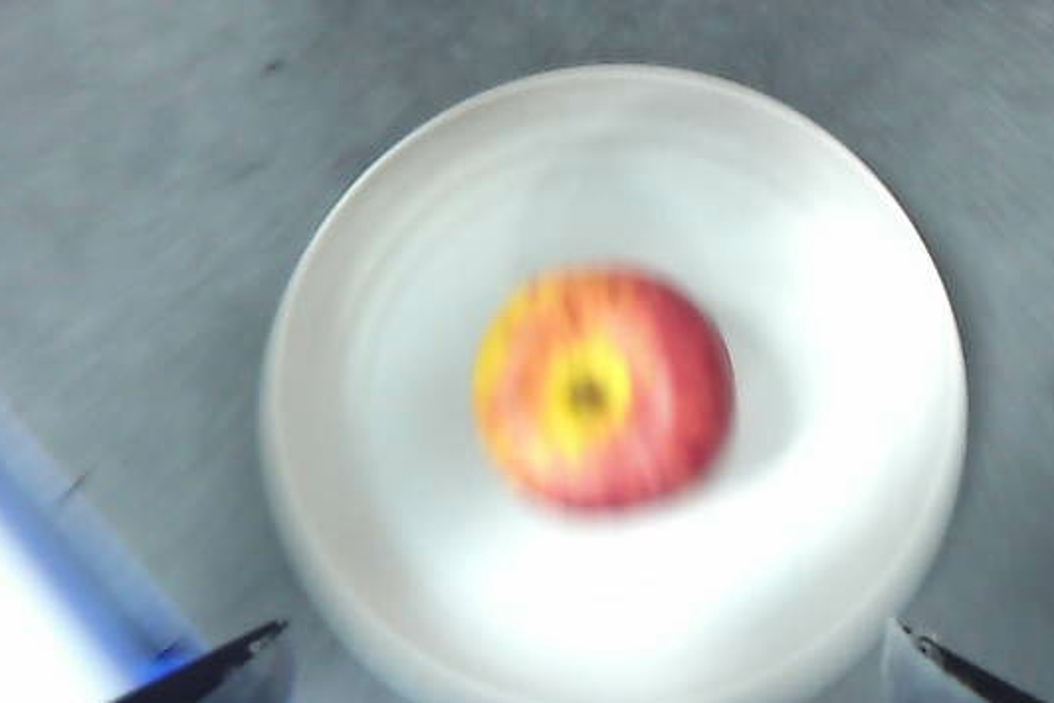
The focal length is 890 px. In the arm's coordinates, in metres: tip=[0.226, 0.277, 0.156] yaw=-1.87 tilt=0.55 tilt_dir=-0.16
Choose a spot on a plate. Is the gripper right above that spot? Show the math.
Plate: at (652, 628)
Going straight down, the gripper lands at: (641, 636)
Gap right in the picture ≈ 0.004 m
Gap up in the picture ≈ 0.002 m
Picture right, in the arm's axes = (cos(yaw), sin(yaw)) = (cos(-1.87), sin(-1.87)) = (-0.295, -0.956)
Picture up, in the arm's axes = (-sin(yaw), cos(yaw)) = (0.956, -0.295)
Move = gap right · picture right + gap up · picture up = 0.004 · (-0.295, -0.956) + 0.002 · (0.956, -0.295) = (0.001, -0.004) m
Target = tip + move = (0.226, 0.277) + (0.001, -0.004) = (0.227, 0.273) m
Length of the move = √(0.001² + (-0.004)²) = 0.004 m
Lined up (within 0.02 m)? 0.004 < 0.02, so yes
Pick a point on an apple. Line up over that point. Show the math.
Apple: at (603, 375)
Going straight down, the gripper lands at: (641, 636)
Gap right in the picture ≈ -0.008 m
Gap up in the picture ≈ 0.063 m
Picture right, in the arm's axes = (cos(yaw), sin(yaw)) = (cos(-1.87), sin(-1.87)) = (-0.295, -0.956)
Picture up, in the arm's axes = (-sin(yaw), cos(yaw)) = (0.956, -0.295)
Move = gap right · picture right + gap up · picture up = -0.008 · (-0.295, -0.956) + 0.063 · (0.956, -0.295) = (0.063, -0.011) m
Target = tip + move = (0.226, 0.277) + (0.063, -0.011) = (0.289, 0.266) m
Length of the move = √(0.063² + (-0.011)²) = 0.064 m
Lined up already (within 0.02 m)? 0.064 ≥ 0.02, so no
